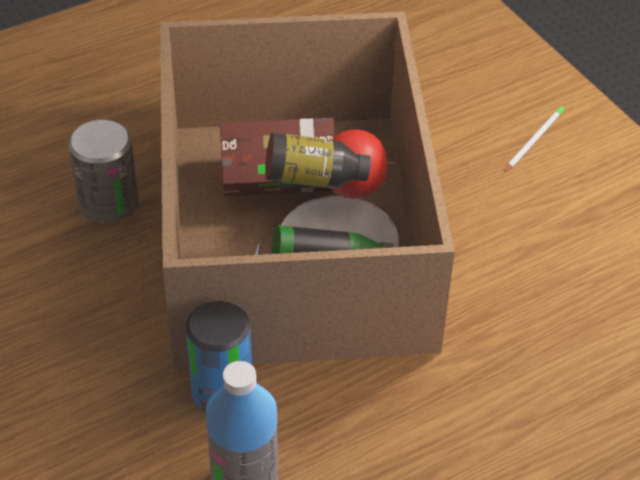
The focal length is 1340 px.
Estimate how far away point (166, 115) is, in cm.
152.2
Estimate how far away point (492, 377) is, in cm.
149.0
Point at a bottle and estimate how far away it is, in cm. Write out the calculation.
Position in the image: (313, 161)
Edges: (266, 155), (370, 168)
Span in the image = sqrt((370 - 266)^2 + (168 - 155)^2) = 105 px
Physical span: about 11.7 cm
Distance from the camera = focal length * physical span / span in the image = 1340 * 11.7 / 105 = 149.3 cm
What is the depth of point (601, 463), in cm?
141.6
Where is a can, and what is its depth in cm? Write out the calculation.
Position in the image: (104, 171)
Edges: (96, 120), (113, 222)
Span in the image = sqrt((113 - 96)^2 + (222 - 120)^2) = 103 px
Physical span: about 12.5 cm
Distance from the camera = focal length * physical span / span in the image = 1340 * 12.5 / 103 = 162.6 cm
